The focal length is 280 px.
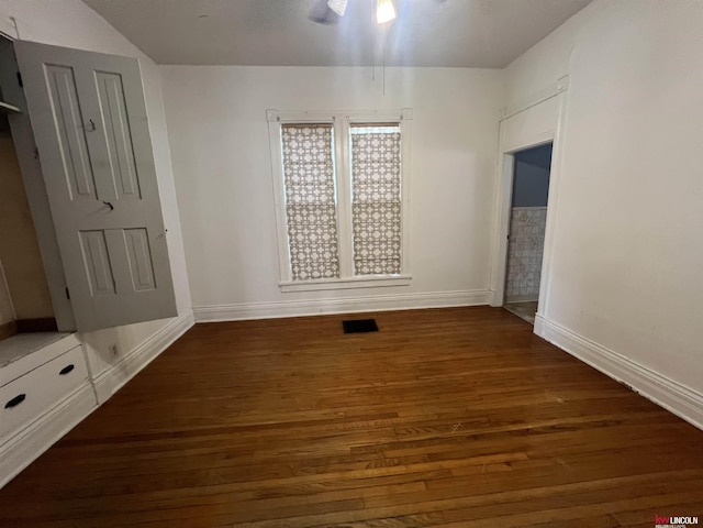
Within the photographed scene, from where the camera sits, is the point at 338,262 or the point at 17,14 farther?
the point at 338,262

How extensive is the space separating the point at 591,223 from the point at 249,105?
3587 millimetres

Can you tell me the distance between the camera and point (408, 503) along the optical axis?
1289mm

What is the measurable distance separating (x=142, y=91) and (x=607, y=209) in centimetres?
353

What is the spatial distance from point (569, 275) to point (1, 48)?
4414 millimetres

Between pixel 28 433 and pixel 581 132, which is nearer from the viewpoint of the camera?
pixel 28 433

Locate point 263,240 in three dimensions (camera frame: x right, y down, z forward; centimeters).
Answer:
(-110, -29, 342)

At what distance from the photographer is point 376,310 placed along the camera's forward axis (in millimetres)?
3719

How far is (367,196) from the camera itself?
11.5ft

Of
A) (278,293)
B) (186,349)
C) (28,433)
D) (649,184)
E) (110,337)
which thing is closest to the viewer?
(28,433)

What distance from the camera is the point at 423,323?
329cm

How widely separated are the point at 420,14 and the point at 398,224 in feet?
6.66

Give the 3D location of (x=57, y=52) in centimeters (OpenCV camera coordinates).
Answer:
(-179, -129, 168)

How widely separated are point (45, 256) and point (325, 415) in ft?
7.02

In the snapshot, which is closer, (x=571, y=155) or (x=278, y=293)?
(x=571, y=155)

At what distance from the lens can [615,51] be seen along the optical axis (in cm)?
205

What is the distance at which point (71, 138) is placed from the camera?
1.76 m

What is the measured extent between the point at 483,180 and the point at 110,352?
425 centimetres

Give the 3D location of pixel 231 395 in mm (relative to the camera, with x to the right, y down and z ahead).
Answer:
(-923, 1007, 2117)

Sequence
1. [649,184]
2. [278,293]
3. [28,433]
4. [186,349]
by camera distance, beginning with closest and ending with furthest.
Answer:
1. [28,433]
2. [649,184]
3. [186,349]
4. [278,293]

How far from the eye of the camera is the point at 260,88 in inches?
123

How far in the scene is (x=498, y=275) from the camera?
3.69m

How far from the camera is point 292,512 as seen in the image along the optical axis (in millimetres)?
1270
